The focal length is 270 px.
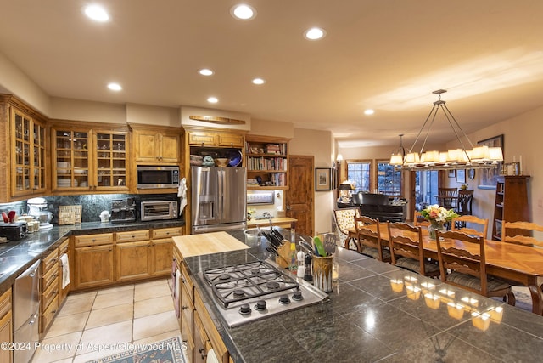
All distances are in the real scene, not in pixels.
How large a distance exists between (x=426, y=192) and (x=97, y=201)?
1051 centimetres

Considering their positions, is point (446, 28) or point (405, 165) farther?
point (405, 165)

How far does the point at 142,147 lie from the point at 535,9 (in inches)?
175

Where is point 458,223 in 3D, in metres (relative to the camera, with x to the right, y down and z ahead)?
(5.11, 1.14, 7.42)

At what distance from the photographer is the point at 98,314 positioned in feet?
10.5

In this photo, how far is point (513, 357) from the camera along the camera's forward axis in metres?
0.96

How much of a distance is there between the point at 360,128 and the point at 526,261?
14.0 ft

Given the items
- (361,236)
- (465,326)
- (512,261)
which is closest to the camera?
(465,326)

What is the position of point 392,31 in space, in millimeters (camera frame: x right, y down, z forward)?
(932, -1151, 2094)

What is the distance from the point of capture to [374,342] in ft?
3.46

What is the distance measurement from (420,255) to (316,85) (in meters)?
2.28

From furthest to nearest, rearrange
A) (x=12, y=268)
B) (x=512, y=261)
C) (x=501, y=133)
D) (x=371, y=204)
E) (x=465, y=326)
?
(x=371, y=204), (x=501, y=133), (x=512, y=261), (x=12, y=268), (x=465, y=326)

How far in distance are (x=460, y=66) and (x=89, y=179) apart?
4.85 metres

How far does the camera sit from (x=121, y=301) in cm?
353

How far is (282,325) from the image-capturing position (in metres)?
1.18

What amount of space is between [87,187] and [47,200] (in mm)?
613

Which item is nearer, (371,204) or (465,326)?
(465,326)

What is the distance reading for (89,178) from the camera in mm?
3967

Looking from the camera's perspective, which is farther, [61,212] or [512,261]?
[61,212]

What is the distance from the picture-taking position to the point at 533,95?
12.1 feet

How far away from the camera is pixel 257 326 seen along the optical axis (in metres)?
1.17

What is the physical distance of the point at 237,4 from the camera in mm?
1760

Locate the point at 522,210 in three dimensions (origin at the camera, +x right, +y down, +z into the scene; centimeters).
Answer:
(424, 49, 459)
